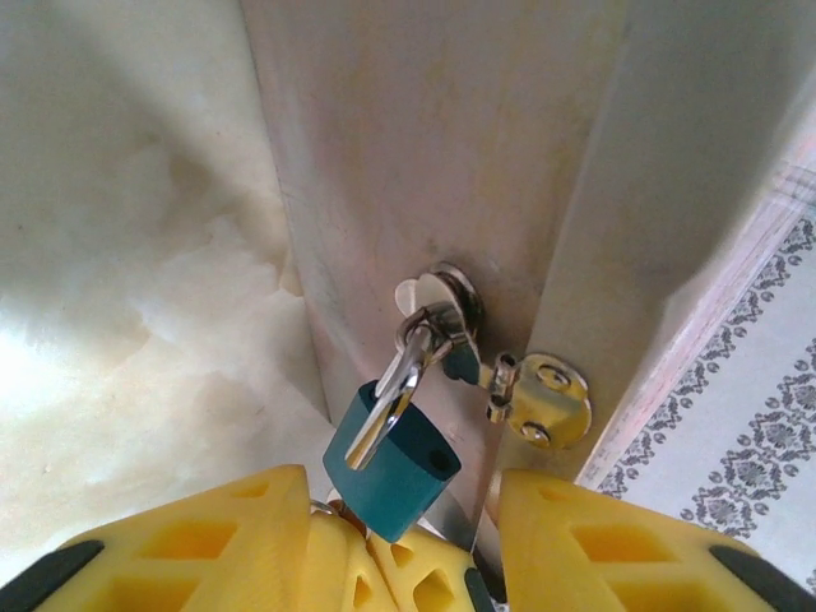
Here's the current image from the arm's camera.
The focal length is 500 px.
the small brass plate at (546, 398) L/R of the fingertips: right
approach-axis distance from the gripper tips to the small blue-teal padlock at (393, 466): 6mm
